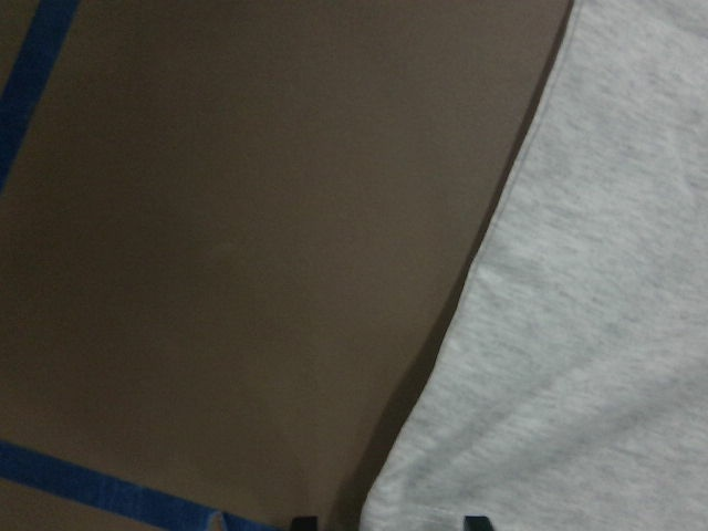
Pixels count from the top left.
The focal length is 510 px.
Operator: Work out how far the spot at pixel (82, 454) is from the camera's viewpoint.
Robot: 14.8 centimetres
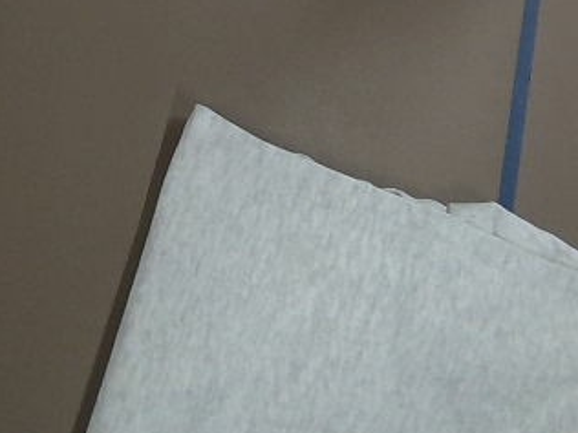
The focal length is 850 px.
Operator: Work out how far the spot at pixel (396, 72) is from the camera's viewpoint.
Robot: 41.4 centimetres
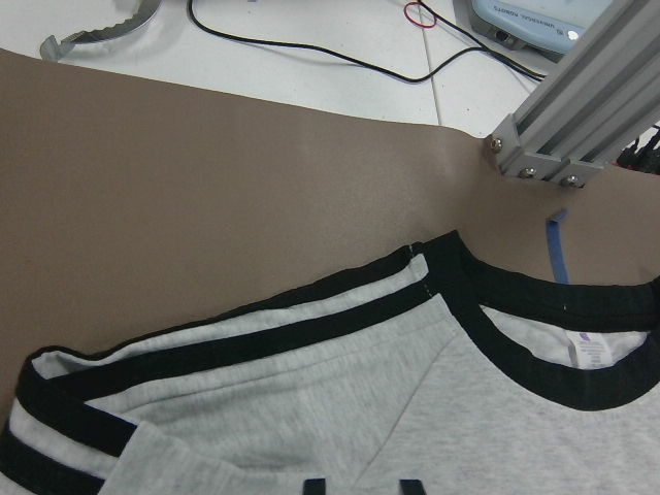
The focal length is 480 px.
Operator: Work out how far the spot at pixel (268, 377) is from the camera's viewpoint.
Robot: 20.8 centimetres
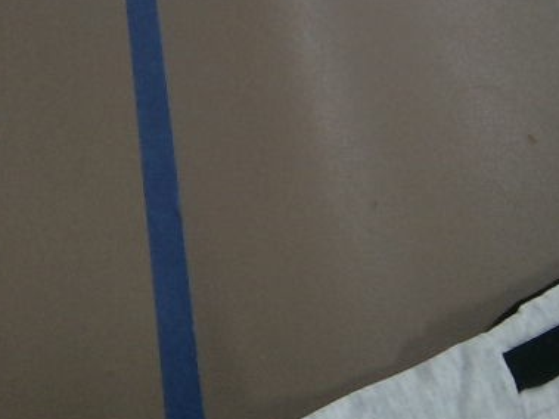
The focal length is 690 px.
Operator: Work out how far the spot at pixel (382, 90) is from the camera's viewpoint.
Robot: 22.7 centimetres
